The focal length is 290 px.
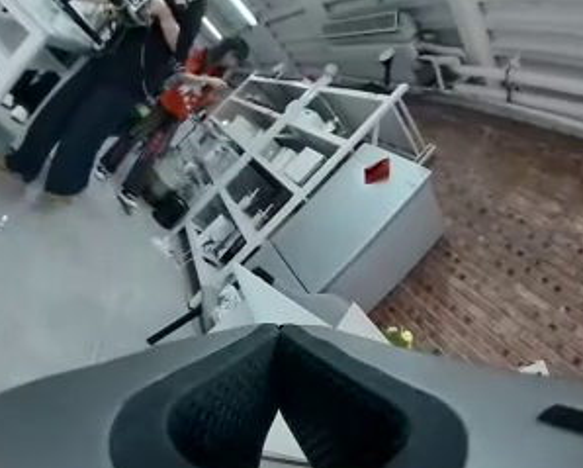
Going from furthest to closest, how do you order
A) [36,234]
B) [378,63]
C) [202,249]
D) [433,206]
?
1. [378,63]
2. [202,249]
3. [433,206]
4. [36,234]

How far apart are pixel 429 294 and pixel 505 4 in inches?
81.12

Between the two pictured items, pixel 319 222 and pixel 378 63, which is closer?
pixel 319 222

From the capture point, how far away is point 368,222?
1488mm

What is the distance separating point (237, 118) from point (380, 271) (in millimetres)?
2577

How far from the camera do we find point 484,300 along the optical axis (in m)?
1.53

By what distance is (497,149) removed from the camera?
6.188 feet

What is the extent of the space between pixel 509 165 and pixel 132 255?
258.7cm

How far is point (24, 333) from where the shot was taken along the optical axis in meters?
0.78

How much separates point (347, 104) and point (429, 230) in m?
1.24

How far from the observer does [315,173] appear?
6.226 ft

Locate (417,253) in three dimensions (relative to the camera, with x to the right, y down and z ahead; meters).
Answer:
(0.766, 0.133, 1.760)

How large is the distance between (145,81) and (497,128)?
8.030 ft

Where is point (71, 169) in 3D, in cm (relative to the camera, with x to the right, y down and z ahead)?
(-111.1, -29.0, 125.0)

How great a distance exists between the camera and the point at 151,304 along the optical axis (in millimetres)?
1541

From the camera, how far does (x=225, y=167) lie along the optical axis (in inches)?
106.64

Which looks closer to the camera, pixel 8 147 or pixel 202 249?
pixel 8 147

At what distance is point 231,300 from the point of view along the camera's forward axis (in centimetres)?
118.0

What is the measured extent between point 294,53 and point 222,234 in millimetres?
3730

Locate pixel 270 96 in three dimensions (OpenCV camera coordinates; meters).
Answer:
(-0.267, -1.830, 3.672)

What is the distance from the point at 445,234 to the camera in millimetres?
1855

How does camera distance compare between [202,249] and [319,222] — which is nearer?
[319,222]

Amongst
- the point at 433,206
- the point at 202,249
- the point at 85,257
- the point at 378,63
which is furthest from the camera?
the point at 378,63
